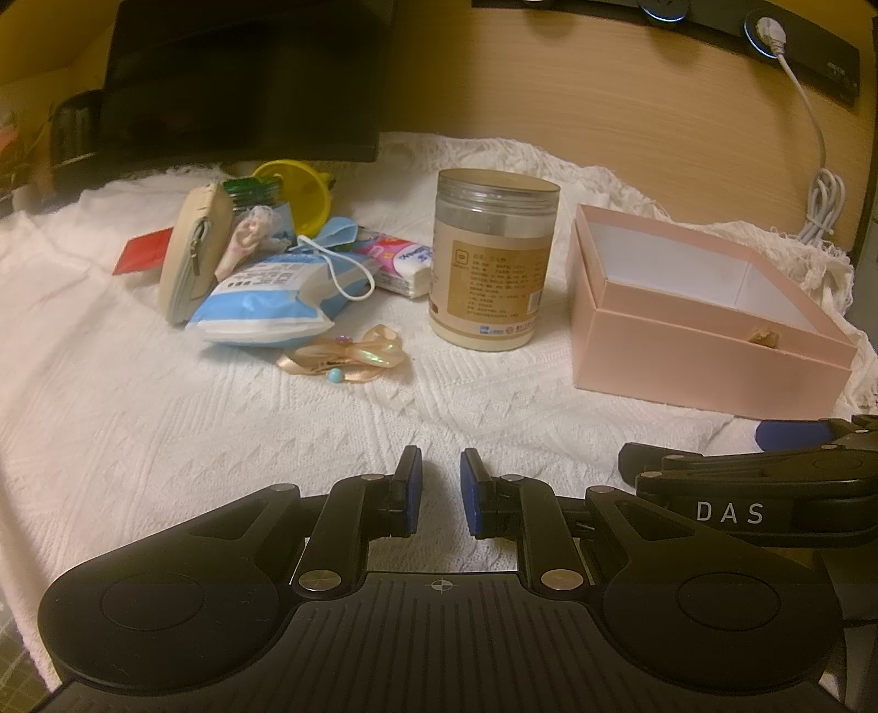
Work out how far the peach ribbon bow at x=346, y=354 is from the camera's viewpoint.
About 21.9 centimetres.
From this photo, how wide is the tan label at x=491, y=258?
About 6.6 centimetres.
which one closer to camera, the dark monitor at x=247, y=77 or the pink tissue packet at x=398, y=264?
The pink tissue packet.
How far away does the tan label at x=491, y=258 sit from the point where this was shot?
About 21.9 centimetres.
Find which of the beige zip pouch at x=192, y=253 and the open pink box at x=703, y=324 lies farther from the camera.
The beige zip pouch.
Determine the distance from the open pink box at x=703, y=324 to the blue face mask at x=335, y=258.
About 21.6 centimetres.
